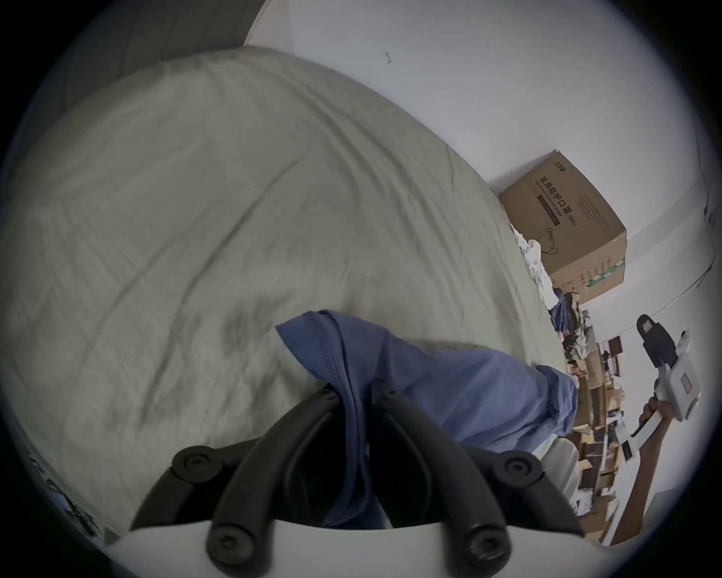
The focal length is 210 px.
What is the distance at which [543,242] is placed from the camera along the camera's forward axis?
0.712 metres

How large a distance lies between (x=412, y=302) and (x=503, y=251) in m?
0.439

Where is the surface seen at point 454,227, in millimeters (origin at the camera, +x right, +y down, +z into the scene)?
(157, -105, 327)

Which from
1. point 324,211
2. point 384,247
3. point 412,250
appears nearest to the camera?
point 324,211

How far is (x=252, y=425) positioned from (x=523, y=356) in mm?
423

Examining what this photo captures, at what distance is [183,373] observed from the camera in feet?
0.269

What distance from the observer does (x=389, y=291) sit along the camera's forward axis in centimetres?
18.4

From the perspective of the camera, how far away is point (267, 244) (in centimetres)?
13.9

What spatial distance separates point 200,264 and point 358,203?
0.522 feet

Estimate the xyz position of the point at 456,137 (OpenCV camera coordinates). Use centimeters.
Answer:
(45.4, -72.9, 78.5)

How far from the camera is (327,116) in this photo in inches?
10.62

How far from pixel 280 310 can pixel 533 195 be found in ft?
4.138

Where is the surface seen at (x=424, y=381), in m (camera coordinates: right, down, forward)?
(0.048, 0.068, 0.146)

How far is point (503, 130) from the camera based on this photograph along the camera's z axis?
68.8 centimetres

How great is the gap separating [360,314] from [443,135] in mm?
1054

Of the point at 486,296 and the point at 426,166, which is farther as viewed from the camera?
the point at 426,166

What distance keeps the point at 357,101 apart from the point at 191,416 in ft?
2.119

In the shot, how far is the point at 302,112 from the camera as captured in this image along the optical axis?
239 millimetres

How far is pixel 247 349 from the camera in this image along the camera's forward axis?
4.24 inches

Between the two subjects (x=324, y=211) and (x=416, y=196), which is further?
(x=416, y=196)

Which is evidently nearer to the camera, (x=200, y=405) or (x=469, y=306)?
(x=200, y=405)

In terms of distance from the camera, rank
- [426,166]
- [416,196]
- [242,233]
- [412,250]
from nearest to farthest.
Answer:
[242,233] < [412,250] < [416,196] < [426,166]

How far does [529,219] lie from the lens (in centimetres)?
80.3
